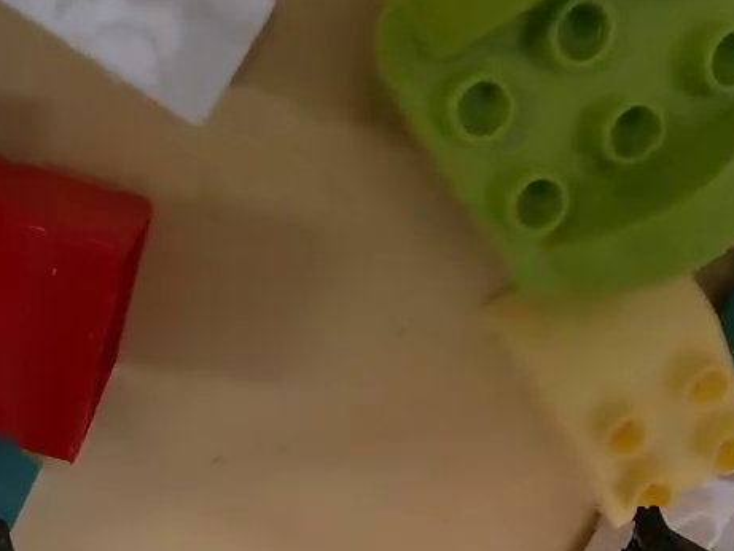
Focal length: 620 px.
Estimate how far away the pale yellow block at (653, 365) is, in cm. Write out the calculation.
Physical span ≈ 3.2 cm
Endpoints: (551, 415), (721, 332)
Apparent span = √((721 − 551)² + (415 − 332)²) = 189 px
Depth = focal length × physical span ÷ apparent span = 620 × 3.2 ÷ 189 = 10.5 cm
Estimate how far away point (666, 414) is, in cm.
11.0
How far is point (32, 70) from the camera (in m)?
0.096
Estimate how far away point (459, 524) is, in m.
0.141
